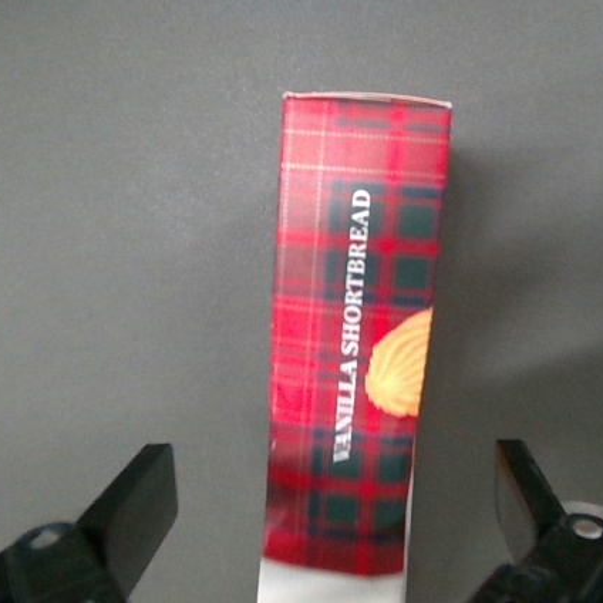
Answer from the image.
[request] Need to align with the box seen at (357, 347): what's my horizontal and vertical correction?
A) 0.3 inches right / 1.5 inches up B) 0.3 inches right / 1.5 inches down
[reply] A)
